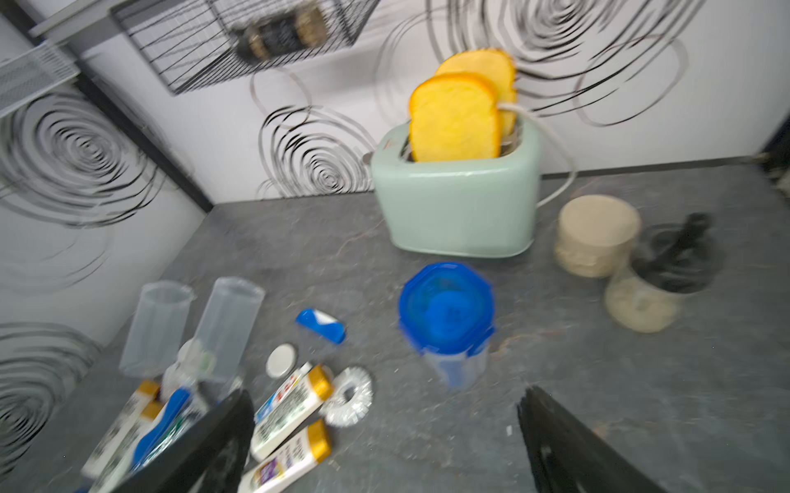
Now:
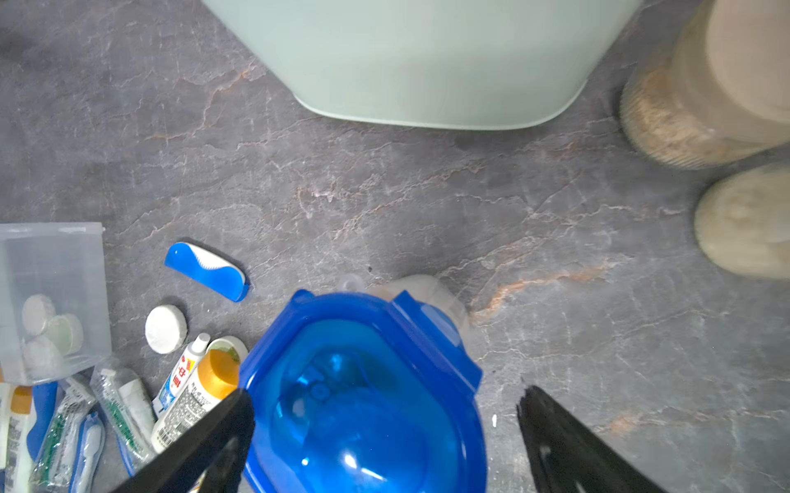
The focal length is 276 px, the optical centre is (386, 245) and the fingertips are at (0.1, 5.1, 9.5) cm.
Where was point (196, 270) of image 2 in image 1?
[314, 325]
